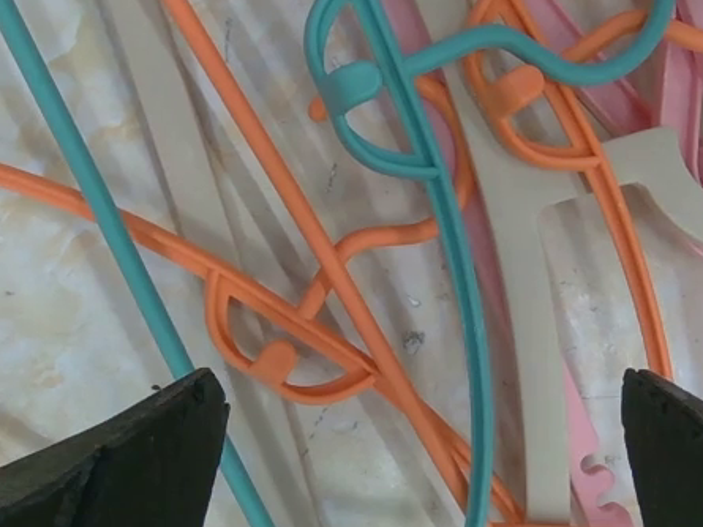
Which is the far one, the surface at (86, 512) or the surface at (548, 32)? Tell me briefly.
I'd go with the surface at (548, 32).
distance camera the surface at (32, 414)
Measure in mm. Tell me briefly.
About 233mm.
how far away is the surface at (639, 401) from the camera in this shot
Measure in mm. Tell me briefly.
130mm from the camera.
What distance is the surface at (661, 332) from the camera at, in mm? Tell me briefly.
The depth is 211mm.
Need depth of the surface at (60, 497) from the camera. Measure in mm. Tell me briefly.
Maybe 86mm.
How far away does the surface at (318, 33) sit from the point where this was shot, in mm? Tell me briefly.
It's roughly 195mm from the lens.
